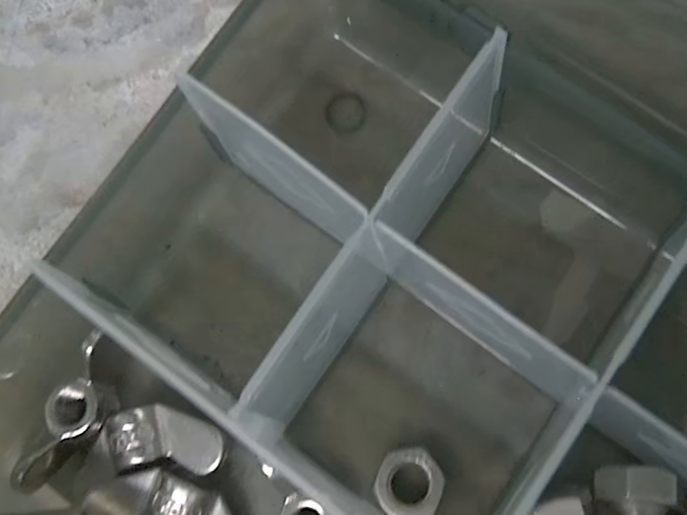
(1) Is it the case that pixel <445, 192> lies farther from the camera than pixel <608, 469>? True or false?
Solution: true
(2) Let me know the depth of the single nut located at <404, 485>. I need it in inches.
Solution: about 8.4 in
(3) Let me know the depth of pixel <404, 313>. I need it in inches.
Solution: about 9.0 in
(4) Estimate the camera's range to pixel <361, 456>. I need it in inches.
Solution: about 8.6 in
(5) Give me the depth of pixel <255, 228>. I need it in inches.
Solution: about 9.7 in
